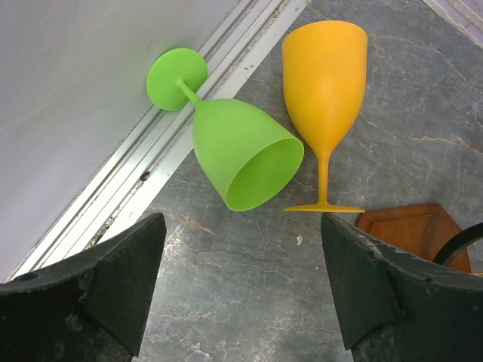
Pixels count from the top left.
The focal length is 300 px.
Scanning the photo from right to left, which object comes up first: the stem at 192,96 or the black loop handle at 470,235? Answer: the black loop handle
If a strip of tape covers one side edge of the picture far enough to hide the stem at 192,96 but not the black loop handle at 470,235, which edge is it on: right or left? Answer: left
